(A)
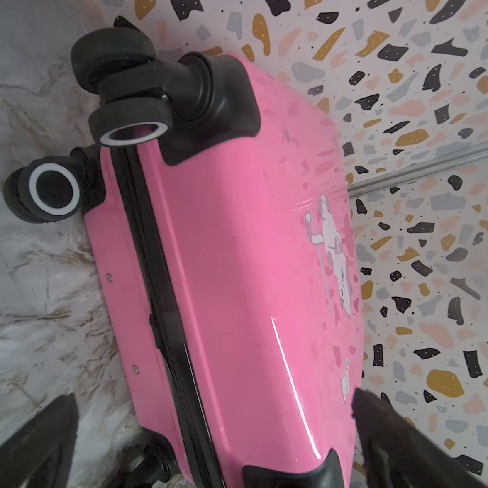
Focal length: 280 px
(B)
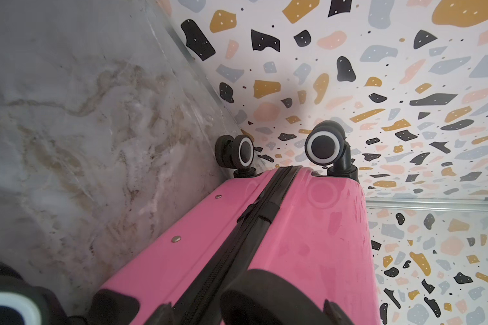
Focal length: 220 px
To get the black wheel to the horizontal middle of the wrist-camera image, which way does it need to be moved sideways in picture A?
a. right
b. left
a
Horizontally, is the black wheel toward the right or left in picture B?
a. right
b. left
a
